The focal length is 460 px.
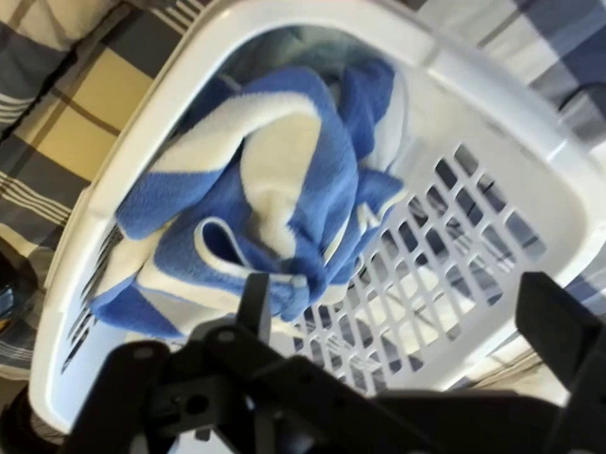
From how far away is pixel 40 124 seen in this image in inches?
21.15

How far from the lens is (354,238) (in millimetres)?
451

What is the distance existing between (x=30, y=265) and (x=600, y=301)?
0.964 meters

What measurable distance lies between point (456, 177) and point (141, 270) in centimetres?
38.0

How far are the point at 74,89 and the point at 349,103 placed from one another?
0.312 metres

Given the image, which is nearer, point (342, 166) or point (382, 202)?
point (342, 166)

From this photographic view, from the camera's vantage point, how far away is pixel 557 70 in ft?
1.769

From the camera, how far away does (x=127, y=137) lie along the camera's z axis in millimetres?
329

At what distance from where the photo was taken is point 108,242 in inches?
15.96

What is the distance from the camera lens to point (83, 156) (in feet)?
1.840

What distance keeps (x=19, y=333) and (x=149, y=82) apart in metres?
0.501

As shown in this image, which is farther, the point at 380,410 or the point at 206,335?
the point at 206,335

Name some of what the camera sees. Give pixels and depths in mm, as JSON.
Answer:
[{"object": "towel", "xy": [275, 183], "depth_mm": 377}]

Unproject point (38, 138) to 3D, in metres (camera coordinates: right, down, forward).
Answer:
(-0.308, -0.104, 0.547)

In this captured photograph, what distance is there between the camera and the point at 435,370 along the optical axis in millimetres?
525

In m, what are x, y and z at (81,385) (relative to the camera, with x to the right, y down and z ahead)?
(-0.266, 0.191, 0.558)

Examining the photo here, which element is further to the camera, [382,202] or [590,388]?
[382,202]

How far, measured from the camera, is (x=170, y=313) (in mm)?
550
